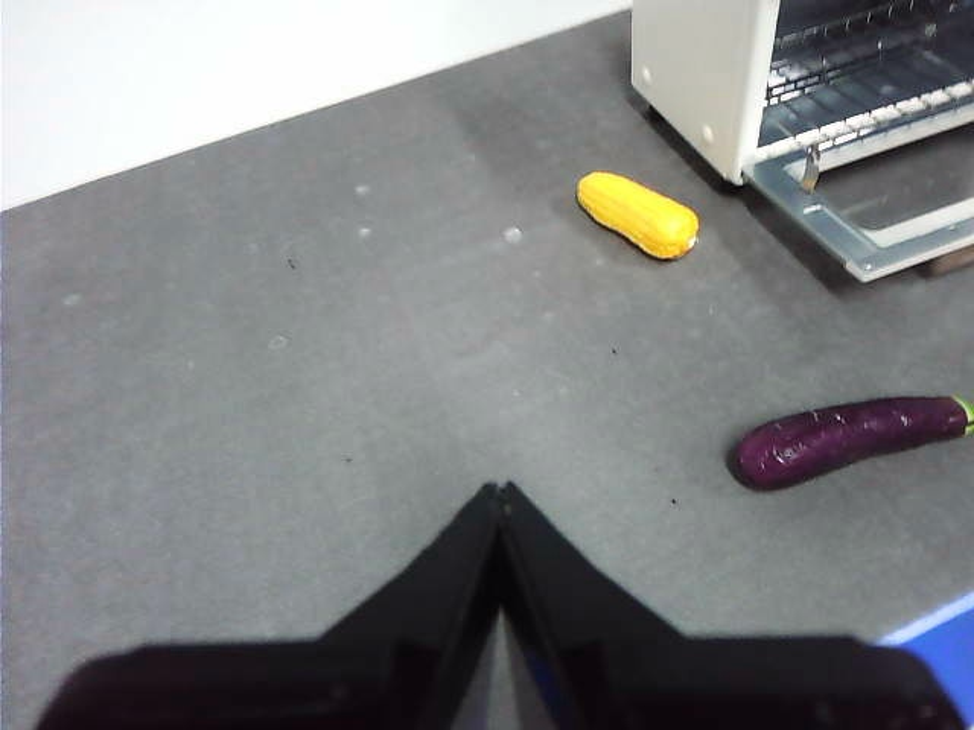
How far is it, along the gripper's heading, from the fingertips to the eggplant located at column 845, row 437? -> Something like 27.5 cm.
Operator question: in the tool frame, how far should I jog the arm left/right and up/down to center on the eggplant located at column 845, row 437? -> It's 20.9 cm right and 11.7 cm down.
